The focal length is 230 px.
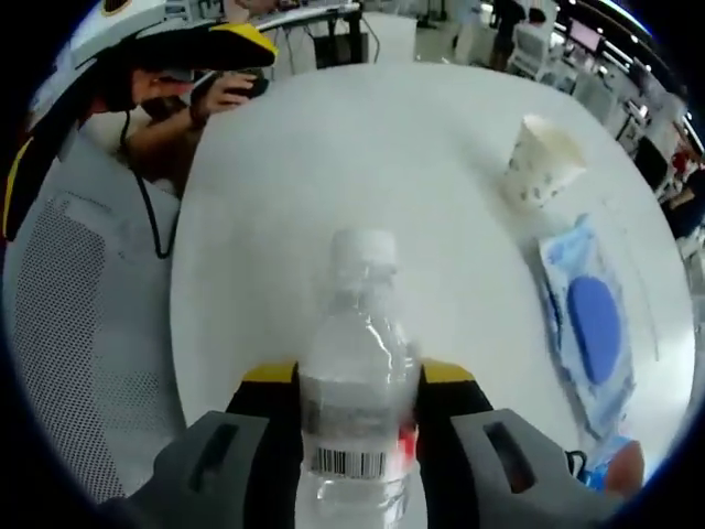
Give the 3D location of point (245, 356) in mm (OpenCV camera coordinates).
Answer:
(-79, 68, 141)

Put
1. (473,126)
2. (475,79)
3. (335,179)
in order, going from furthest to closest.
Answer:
(475,79) > (473,126) > (335,179)

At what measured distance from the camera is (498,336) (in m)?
0.141

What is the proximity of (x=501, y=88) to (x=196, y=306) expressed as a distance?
2.110ft

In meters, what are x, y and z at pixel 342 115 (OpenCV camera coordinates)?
(-0.020, -0.187, 0.260)

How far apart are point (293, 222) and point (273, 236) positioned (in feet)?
0.067

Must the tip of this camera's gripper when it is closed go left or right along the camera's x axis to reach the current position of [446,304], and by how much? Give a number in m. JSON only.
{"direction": "right", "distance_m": 0.051}

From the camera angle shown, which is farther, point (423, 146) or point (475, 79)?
point (475, 79)

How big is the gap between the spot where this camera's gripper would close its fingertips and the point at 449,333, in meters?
0.055

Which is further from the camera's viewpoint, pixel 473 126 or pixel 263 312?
pixel 473 126

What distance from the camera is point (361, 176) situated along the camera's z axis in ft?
0.681

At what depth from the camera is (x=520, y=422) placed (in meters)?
0.047

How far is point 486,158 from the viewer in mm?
221

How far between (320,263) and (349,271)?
0.228 ft

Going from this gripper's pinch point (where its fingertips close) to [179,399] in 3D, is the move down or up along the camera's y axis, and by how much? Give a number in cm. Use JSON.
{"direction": "down", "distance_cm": 6.0}

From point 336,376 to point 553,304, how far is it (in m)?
0.179

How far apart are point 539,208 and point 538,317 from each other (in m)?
0.121

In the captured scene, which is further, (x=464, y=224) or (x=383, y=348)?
(x=464, y=224)

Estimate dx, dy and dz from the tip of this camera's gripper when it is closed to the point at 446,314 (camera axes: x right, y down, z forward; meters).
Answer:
(0.051, -0.018, 0.023)

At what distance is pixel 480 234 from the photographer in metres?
0.178

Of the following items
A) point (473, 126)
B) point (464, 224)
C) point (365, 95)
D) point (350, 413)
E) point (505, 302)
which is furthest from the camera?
point (365, 95)

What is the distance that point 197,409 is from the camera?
120mm

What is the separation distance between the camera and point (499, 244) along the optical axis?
0.173m

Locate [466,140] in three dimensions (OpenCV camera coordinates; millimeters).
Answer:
(132, -145, 235)

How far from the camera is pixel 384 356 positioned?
86 mm

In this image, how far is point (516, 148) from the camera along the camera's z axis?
0.155 m

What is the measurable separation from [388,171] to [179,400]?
28.1cm
